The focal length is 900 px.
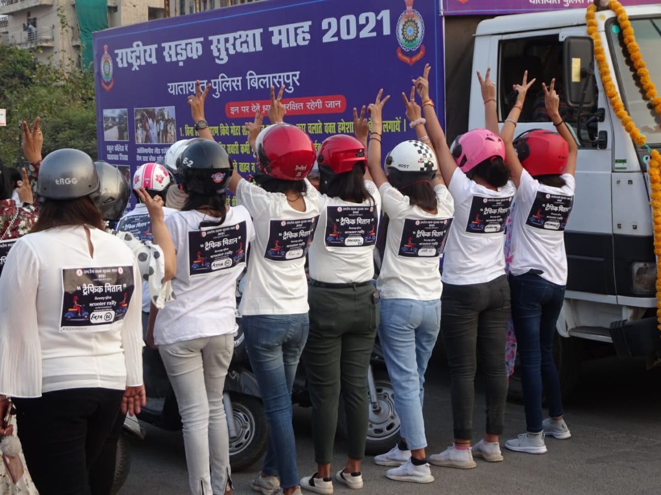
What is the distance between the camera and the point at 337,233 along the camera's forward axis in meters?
4.64

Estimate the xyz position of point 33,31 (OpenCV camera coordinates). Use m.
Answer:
(-20.15, -14.72, 60.97)

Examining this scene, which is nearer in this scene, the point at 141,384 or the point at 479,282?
the point at 141,384

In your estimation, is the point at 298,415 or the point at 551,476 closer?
the point at 551,476

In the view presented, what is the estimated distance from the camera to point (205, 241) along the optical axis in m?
4.02

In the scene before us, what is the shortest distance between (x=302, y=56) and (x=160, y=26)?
8.28ft

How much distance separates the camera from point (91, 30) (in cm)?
5100

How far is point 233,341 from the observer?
4.43 meters

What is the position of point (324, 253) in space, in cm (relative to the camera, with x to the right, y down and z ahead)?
(-3, 3, 466)

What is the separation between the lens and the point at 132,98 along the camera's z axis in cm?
997

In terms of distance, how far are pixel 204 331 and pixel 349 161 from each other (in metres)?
1.19

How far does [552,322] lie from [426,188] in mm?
1384

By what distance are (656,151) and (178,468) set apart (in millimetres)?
3509

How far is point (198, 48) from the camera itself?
8.91m

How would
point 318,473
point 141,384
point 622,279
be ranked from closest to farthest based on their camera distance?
point 141,384 → point 318,473 → point 622,279

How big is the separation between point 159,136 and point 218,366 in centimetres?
570

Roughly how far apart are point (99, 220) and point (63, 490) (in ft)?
3.14

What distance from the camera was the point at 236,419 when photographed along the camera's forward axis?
5105 mm

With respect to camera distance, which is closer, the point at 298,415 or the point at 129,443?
the point at 129,443

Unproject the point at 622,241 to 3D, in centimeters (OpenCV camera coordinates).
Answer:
(189, -4, 581)

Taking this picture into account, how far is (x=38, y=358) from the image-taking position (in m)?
3.03

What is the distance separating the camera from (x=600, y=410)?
6539mm

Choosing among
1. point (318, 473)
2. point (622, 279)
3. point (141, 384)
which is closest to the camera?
point (141, 384)
